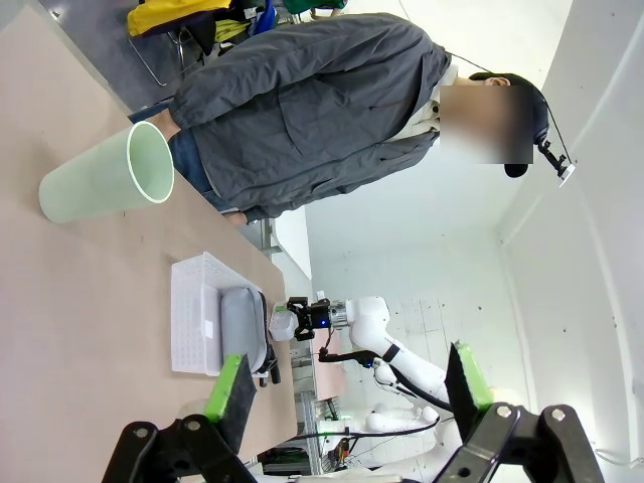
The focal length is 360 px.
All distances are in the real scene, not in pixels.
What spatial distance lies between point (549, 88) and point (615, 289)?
164.2 cm

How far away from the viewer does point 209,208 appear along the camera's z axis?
81.3 cm

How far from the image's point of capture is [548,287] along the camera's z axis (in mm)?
2809

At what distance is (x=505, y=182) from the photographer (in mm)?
3186

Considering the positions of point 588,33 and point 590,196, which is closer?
point 588,33

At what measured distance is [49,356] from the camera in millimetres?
310

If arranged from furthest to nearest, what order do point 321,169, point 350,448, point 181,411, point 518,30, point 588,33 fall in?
point 350,448 > point 518,30 > point 588,33 > point 321,169 > point 181,411

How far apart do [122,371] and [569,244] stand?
296.7 cm

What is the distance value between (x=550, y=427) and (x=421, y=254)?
12.875 ft

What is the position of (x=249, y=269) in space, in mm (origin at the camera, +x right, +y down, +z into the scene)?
(-227, 27, 1004)

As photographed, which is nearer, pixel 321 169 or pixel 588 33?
pixel 321 169

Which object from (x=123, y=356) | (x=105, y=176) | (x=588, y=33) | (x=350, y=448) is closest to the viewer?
(x=105, y=176)

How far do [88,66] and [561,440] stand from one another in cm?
211.7

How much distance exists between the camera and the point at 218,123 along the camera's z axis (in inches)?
28.59

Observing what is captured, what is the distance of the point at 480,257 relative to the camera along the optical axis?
12.514 feet

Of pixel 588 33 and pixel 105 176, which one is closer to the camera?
pixel 105 176

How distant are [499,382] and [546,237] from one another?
5.026ft

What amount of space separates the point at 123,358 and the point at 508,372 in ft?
12.186

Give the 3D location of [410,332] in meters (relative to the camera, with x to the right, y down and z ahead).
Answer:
(0.819, 0.745, 3.585)

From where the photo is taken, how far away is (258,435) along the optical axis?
33.01 inches

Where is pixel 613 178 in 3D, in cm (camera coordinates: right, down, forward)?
(179.6, -51.2, 176.8)

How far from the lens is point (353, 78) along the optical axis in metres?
0.688

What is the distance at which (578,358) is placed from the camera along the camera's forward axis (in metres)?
2.318
